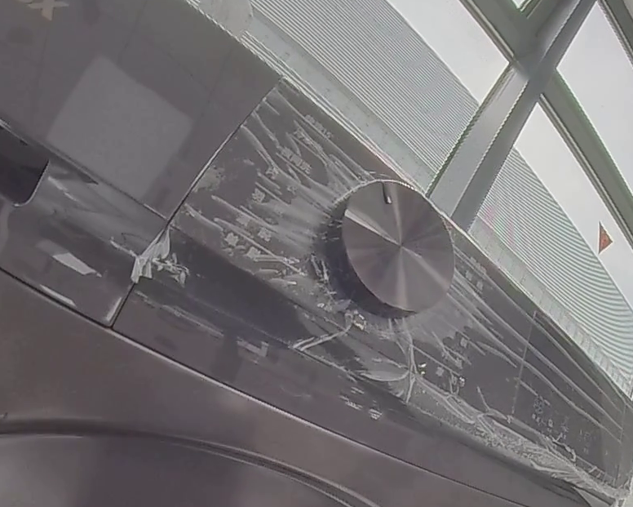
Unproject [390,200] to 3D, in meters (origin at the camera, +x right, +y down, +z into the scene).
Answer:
(0.031, -0.023, 0.188)

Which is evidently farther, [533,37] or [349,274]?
[533,37]

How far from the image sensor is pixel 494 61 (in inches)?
52.11

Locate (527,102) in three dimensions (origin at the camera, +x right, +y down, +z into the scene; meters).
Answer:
(0.583, -0.487, 1.183)

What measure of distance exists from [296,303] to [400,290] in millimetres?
44

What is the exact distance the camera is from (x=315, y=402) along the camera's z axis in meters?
0.169

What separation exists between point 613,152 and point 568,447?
178.8 cm

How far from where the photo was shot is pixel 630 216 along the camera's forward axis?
1.536 m

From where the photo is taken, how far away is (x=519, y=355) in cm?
21.5

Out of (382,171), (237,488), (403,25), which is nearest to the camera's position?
(237,488)

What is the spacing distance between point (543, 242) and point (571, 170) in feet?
1.162

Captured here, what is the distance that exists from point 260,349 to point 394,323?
0.189 ft

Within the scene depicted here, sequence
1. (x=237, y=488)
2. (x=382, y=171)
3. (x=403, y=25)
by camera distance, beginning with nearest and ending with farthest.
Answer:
1. (x=237, y=488)
2. (x=382, y=171)
3. (x=403, y=25)

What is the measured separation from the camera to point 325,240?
0.583 feet

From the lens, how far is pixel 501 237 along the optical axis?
1.215 metres

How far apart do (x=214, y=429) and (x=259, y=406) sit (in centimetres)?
1.9

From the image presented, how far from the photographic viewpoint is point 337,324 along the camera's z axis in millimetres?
173

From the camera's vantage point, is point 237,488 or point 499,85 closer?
point 237,488

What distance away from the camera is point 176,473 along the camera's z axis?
0.503ft

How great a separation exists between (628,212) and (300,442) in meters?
1.925

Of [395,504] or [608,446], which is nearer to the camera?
[395,504]

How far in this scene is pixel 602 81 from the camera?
4.977 ft

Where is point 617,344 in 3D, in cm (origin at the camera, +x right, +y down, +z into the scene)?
(128.5, 34.4, 149.7)
